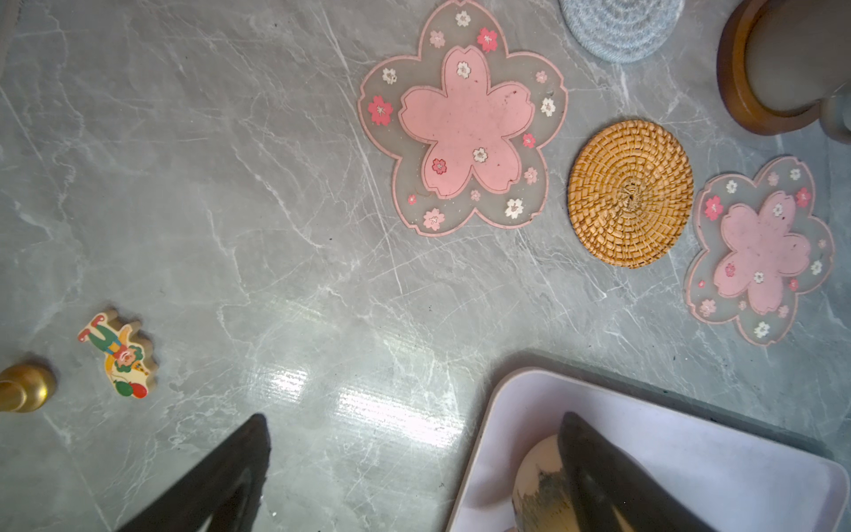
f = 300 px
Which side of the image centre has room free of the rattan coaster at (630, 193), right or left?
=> left
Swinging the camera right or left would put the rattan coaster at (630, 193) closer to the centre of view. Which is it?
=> right
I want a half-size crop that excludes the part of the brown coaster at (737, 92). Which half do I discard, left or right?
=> right
